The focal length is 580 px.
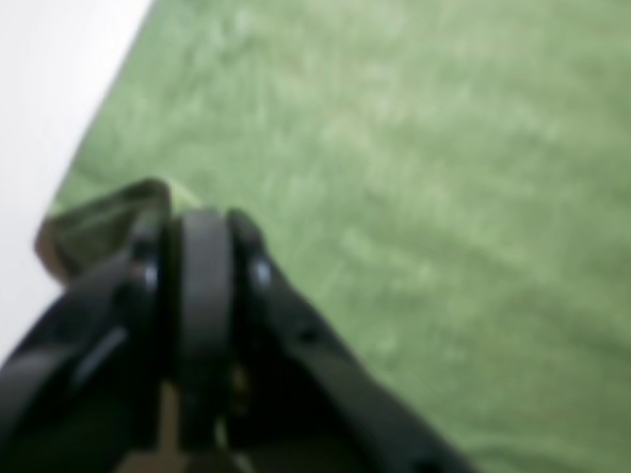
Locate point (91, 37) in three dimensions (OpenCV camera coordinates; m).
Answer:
(-0.073, -0.065, 0.183)

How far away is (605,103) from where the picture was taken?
0.26 meters

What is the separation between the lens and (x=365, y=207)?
0.703 ft

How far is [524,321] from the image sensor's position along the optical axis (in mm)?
234

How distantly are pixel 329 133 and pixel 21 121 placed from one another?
104 mm

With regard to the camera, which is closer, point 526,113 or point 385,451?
point 385,451

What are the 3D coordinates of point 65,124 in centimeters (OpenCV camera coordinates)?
(-7.9, -3.6, 17.5)

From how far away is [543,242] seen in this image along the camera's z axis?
0.790ft

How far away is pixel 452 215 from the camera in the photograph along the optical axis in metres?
0.23

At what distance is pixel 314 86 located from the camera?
0.696 feet

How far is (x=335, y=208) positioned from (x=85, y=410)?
143 millimetres

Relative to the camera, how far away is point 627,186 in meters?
0.26

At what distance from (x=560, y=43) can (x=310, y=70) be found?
0.10 m

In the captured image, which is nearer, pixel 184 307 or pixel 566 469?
pixel 184 307

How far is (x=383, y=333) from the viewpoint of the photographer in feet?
0.70

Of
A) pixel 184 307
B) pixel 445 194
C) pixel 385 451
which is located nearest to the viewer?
pixel 385 451

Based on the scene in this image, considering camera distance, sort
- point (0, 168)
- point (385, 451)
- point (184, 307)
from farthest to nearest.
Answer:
point (0, 168), point (184, 307), point (385, 451)

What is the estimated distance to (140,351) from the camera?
0.09 metres

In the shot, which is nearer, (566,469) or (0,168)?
(0,168)

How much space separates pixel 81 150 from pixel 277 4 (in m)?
0.09

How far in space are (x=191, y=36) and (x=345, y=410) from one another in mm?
161

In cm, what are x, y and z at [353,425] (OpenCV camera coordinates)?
(0.4, 2.2, 6.9)
